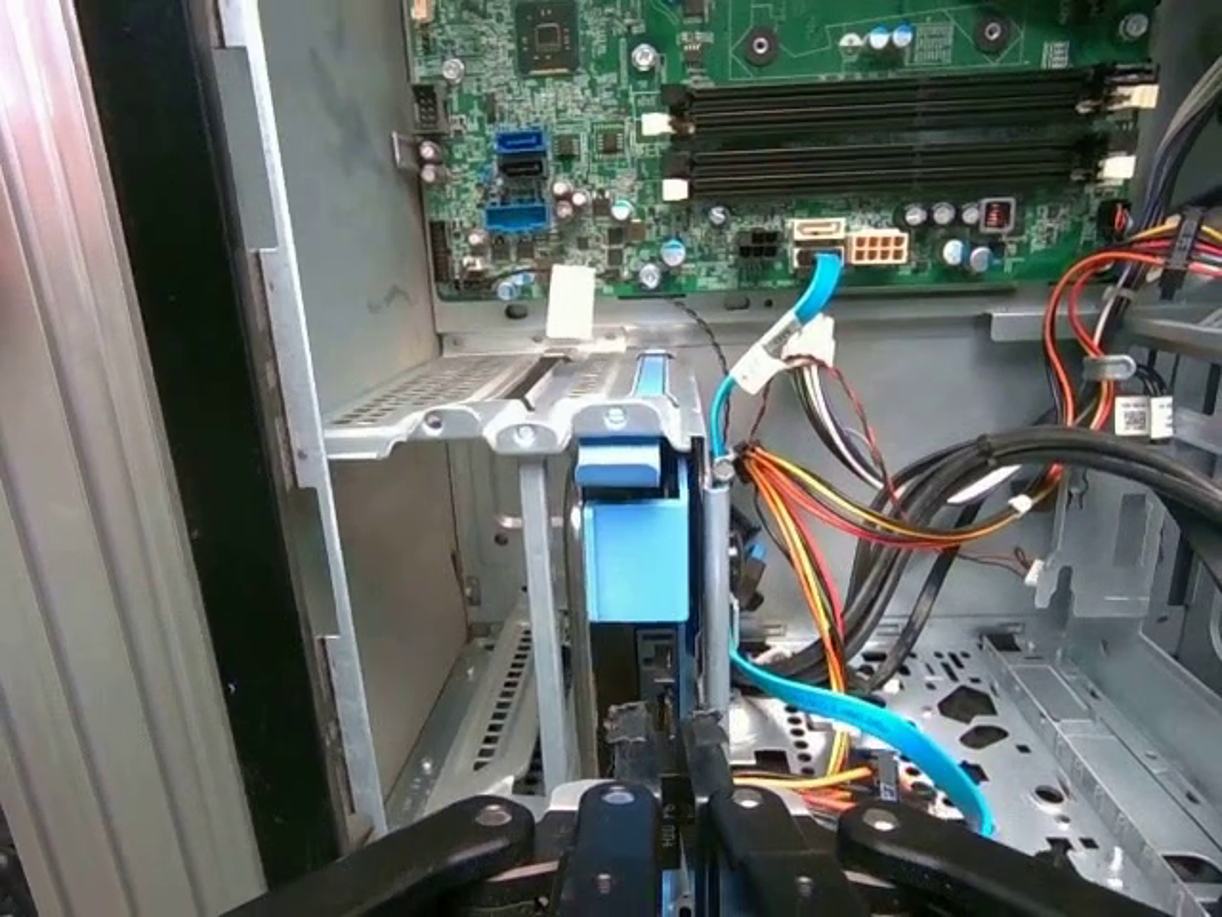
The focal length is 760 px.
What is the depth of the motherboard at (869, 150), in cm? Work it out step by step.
Real size: about 23.4 cm
Endpoints: (415, 150), (1133, 150)
Size in pixels = 1133 - 415 = 718 px
Depth = focal length * real size / size in pixels = 760 * 23.4 / 718 = 24.8 cm
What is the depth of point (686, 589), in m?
0.157
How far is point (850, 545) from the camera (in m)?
0.313
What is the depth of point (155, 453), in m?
0.330
